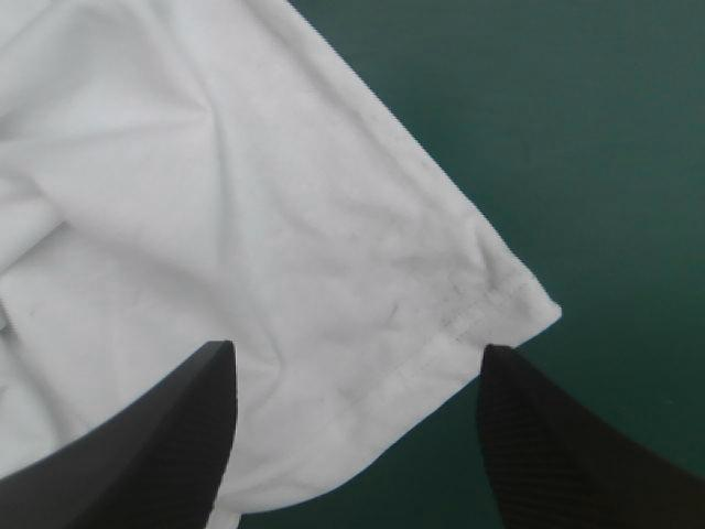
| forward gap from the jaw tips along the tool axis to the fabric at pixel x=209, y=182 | 90 millimetres. |
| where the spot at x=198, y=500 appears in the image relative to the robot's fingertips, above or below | Below. |
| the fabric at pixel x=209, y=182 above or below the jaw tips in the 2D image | Above. |
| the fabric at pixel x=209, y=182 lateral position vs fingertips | 53 millimetres left. |
